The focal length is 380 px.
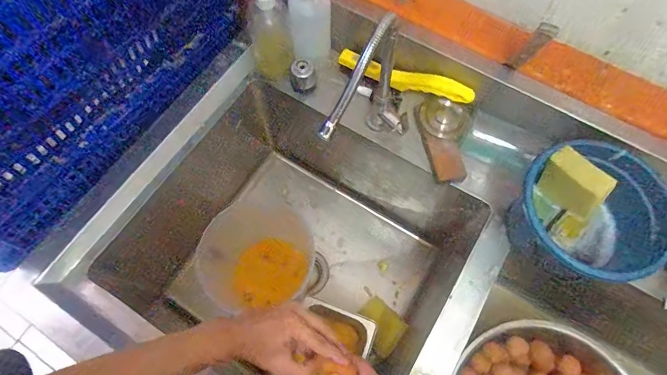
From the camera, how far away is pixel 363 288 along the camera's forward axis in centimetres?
88.3

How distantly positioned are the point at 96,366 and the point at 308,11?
56.0 cm

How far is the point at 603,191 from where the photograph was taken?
508 mm

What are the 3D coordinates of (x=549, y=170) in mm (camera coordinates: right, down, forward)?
(313, -25, 559)

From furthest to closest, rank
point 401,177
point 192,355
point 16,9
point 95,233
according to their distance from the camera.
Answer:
point 401,177 → point 95,233 → point 192,355 → point 16,9

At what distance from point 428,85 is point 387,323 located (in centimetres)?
48.7

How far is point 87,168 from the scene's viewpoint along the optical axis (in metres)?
0.596

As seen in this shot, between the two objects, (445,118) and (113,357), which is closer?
(113,357)

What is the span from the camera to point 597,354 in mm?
725

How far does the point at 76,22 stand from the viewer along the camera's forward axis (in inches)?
16.83

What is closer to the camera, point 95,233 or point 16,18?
point 16,18

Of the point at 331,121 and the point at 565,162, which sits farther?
the point at 565,162

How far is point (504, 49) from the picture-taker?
59.5cm

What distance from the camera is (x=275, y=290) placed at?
2.836 ft

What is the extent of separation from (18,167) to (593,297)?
0.964 metres

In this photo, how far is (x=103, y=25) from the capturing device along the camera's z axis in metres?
0.469

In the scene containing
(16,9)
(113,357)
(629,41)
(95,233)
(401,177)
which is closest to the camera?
(16,9)

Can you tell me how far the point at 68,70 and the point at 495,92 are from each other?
2.010 ft

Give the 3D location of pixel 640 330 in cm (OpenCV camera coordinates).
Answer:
(54.9, 25.6, 69.2)

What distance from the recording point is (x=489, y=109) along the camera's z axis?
0.643 metres

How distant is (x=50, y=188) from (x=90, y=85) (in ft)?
0.555

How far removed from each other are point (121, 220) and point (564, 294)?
0.830 metres

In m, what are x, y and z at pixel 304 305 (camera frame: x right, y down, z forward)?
(-0.058, 0.236, 0.766)
